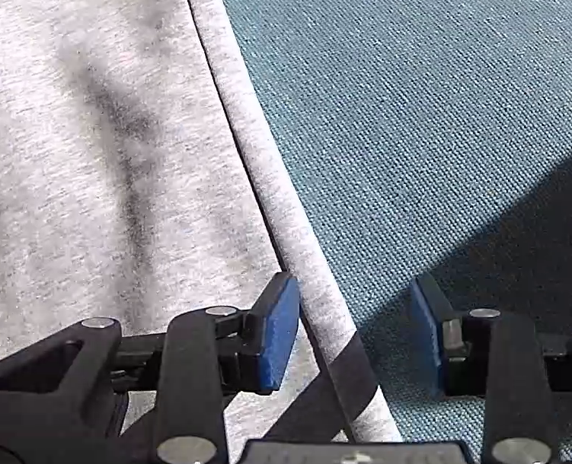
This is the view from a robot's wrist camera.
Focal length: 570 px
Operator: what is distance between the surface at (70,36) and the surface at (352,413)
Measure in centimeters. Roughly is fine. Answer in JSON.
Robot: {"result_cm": 19}
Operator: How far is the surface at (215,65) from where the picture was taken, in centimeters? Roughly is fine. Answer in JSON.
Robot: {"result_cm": 20}
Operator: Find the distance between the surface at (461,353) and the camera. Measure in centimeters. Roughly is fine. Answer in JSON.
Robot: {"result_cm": 10}
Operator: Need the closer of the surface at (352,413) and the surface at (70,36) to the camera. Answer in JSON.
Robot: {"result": "surface at (352,413)"}
